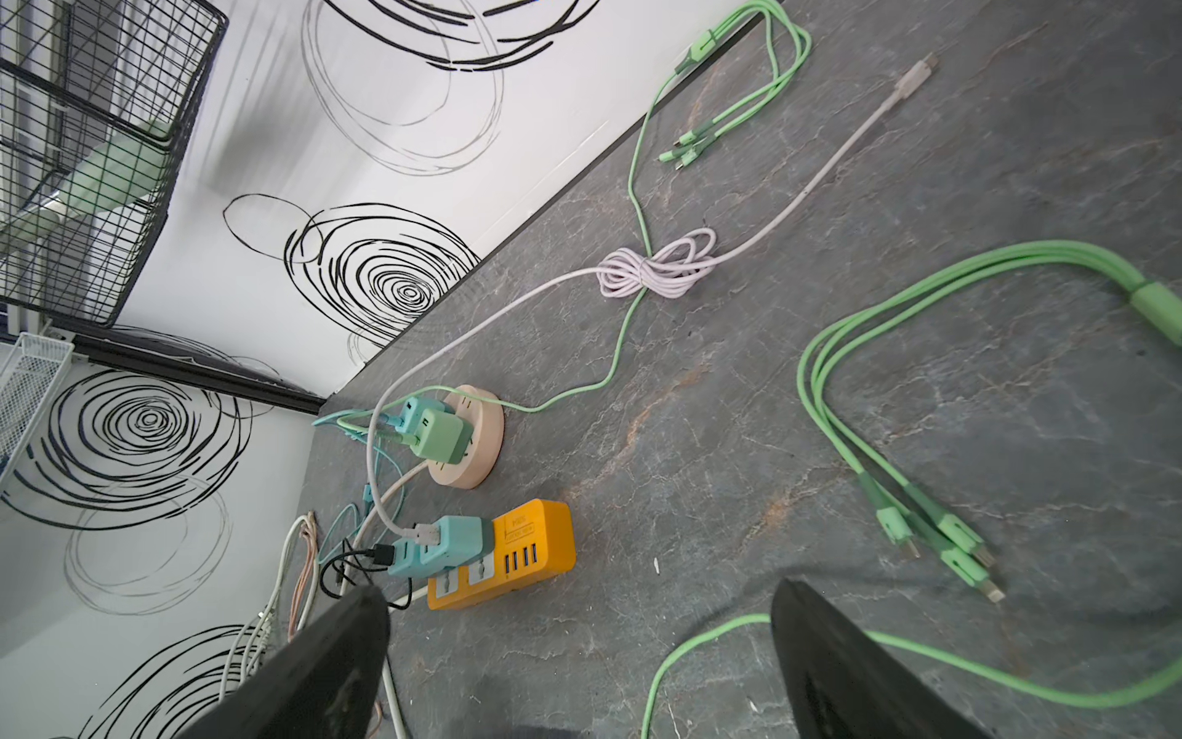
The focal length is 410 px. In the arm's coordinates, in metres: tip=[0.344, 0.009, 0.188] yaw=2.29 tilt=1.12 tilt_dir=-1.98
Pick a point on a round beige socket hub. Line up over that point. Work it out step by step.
Round beige socket hub: pixel (465, 475)
Where the gripper would land: (802, 599)
Error right in the image ≈ -0.280 m
Error up in the image ≈ 0.103 m
Image right, in the arm's axes = (cos(yaw), sin(yaw)) = (cos(2.29), sin(2.29)) = (-0.659, 0.752)
Image up, in the arm's axes = (-sin(yaw), cos(yaw)) = (-0.752, -0.659)
Move = error right × image right + error up × image up = -0.280 × (-0.659, 0.752) + 0.103 × (-0.752, -0.659) = (0.107, -0.278) m
New position = tip + move = (0.344, 0.009) + (0.107, -0.278) = (0.451, -0.269) m
Distance to move = √(0.107² + (-0.278)²) = 0.298 m
Lined up already (within 0.02 m)? 0.298 ≥ 0.02, so no
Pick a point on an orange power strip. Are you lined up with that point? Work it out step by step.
Orange power strip: pixel (531, 555)
Where the gripper would land: (802, 599)
Error right in the image ≈ -0.175 m
Error up in the image ≈ 0.028 m
Image right, in the arm's axes = (cos(yaw), sin(yaw)) = (cos(2.29), sin(2.29)) = (-0.659, 0.752)
Image up, in the arm's axes = (-sin(yaw), cos(yaw)) = (-0.752, -0.659)
Move = error right × image right + error up × image up = -0.175 × (-0.659, 0.752) + 0.028 × (-0.752, -0.659) = (0.094, -0.150) m
New position = tip + move = (0.344, 0.009) + (0.094, -0.150) = (0.438, -0.141) m
Distance to move = √(0.094² + (-0.150)²) = 0.177 m
Lined up (within 0.02 m)? 0.177 ≥ 0.02, so no
